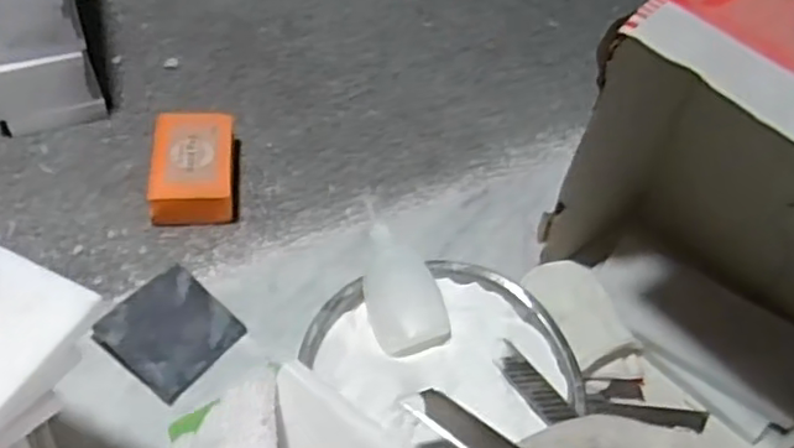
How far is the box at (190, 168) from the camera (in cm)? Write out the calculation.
Edges: (190, 112), (190, 224)
Physical size ≈ 8.7 cm
Size in pixels = 224 - 112 = 112 px
Focal length ≈ 760 px
Distance = focal length · physical size / size in pixels = 760 · 8.7 / 112 = 59.0 cm
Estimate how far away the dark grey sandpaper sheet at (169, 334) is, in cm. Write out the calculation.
Edges: (128, 370), (208, 291)
Physical size ≈ 7.1 cm
Size in pixels = √((208 - 128)² + (370 - 291)²) = 112 px
Distance = focal length · physical size / size in pixels = 760 · 7.1 / 112 = 48.2 cm
